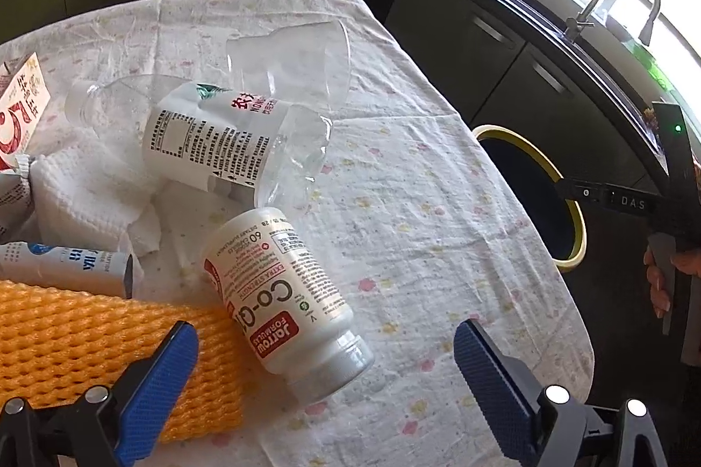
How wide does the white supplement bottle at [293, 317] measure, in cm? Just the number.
4.2
